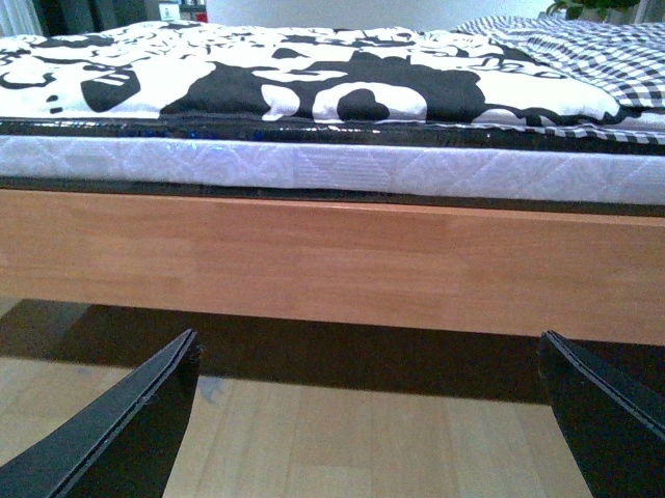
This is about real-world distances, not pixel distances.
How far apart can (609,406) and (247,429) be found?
2.206ft

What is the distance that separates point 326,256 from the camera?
0.46 meters

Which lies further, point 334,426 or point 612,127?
point 334,426

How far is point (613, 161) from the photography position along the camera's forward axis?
410 mm

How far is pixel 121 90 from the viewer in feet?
1.53

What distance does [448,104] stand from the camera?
0.43 m

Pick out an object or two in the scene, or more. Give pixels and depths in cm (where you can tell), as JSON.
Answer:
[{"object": "checked blanket", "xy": [582, 47]}, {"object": "white mattress", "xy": [333, 171], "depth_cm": 43.9}]

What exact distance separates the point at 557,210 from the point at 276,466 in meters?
0.52

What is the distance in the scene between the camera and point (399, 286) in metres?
0.47

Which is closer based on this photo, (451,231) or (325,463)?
(451,231)

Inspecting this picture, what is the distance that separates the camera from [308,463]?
0.62m

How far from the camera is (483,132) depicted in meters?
0.42

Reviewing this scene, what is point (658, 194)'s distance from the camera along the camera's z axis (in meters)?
0.42

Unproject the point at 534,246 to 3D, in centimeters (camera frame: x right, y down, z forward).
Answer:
(21.3, -0.8, 43.4)

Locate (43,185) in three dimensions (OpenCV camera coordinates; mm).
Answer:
(-337, -80, 477)

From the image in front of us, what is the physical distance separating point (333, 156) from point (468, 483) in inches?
19.80

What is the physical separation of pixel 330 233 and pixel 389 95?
15.9cm
